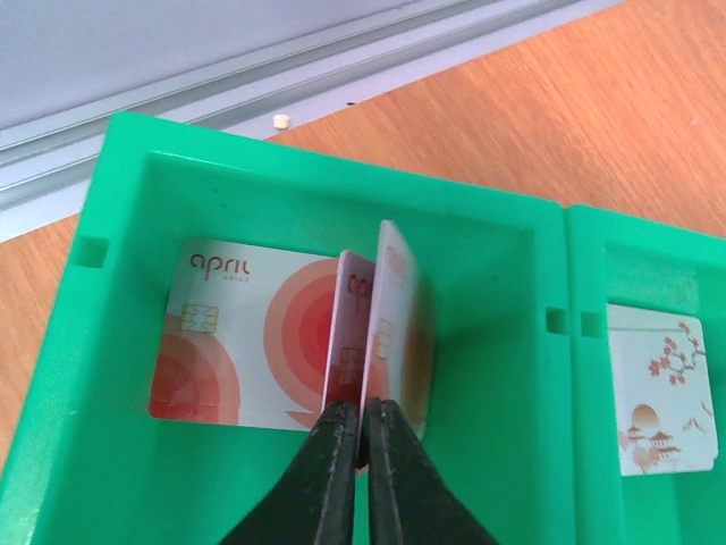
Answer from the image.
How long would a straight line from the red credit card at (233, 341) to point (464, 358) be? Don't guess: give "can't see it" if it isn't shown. 0.076 metres.
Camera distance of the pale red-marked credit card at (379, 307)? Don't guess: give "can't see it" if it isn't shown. 0.097 metres.
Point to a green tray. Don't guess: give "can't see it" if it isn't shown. (499, 239)
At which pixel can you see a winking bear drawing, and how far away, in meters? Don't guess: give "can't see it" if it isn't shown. can't see it
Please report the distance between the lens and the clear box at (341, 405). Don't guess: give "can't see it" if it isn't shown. can't see it
